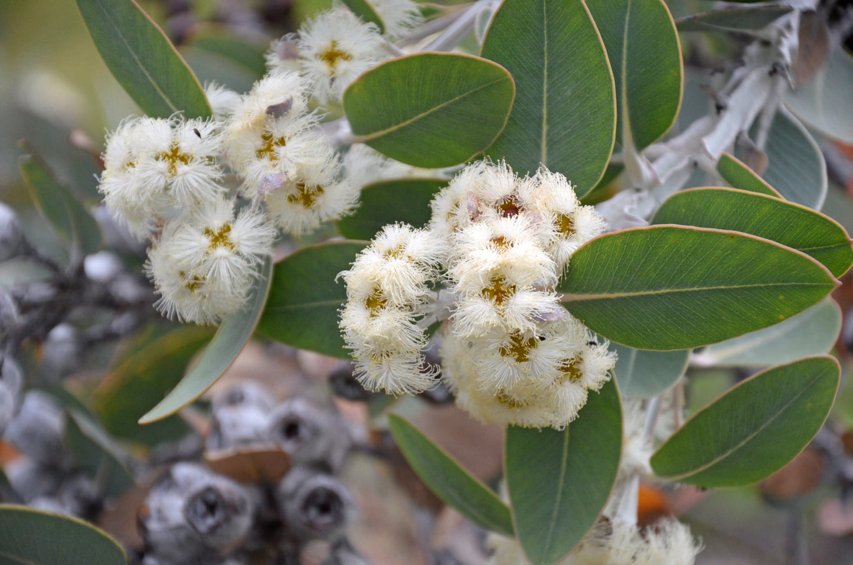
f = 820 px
Prompt: Which is the closer of the two, the green leaf at pixel column 688, row 287 or pixel column 653, row 67? Tell me briefly.
Response: Looks like the green leaf at pixel column 688, row 287.

Prompt: Which is the closer of the two, pixel column 273, row 105 or the cream flower cluster at pixel column 489, row 300? Tell me briefly.
Response: Looks like the cream flower cluster at pixel column 489, row 300.

Prompt: Which is the closer of the two, pixel column 657, row 85 or the white fluffy blossom at pixel column 391, row 309? Tell me briefly.
Response: Looks like the white fluffy blossom at pixel column 391, row 309.

Prompt: Estimate the real-world distance between the white fluffy blossom at pixel column 391, row 309 and the green leaf at pixel column 688, row 287. Tell me briefly.
Response: They're about 9.9 centimetres apart.

Prompt: So how far away from us is pixel column 420, row 124 in this picture? Tell me briefly.
Response: It's 31.7 centimetres away.

